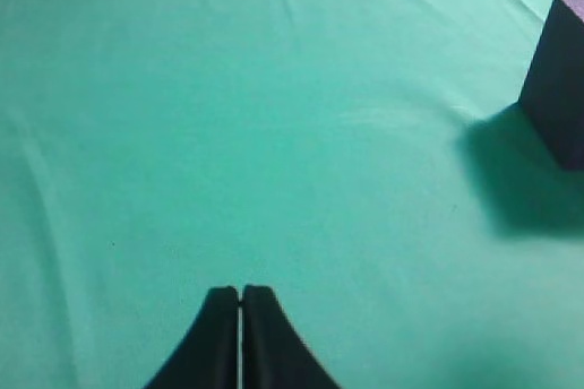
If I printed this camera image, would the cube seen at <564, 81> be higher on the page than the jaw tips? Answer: yes
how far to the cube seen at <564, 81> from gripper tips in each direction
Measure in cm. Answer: right: 19, then up: 1, then forward: 23
